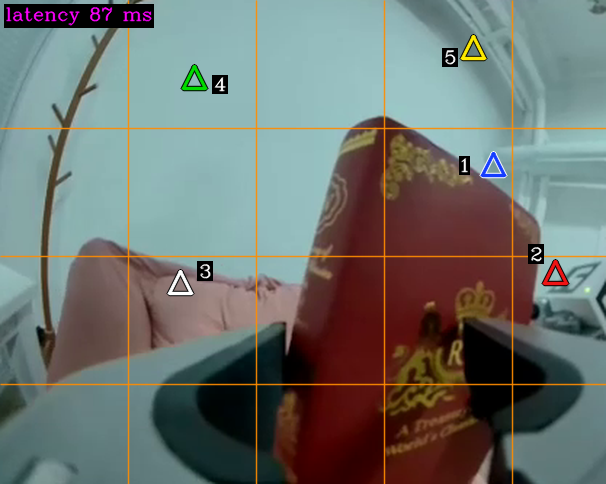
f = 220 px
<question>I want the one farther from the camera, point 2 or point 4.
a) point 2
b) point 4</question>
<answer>a)</answer>
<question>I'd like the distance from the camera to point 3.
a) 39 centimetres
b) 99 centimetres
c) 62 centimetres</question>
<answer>a)</answer>
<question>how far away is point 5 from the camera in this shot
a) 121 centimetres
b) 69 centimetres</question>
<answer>a)</answer>
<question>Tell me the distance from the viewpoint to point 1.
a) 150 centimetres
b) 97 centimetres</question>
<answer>a)</answer>
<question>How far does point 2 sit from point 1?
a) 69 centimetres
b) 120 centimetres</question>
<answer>b)</answer>
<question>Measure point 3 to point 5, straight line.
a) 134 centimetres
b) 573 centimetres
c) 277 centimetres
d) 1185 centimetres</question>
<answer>c)</answer>
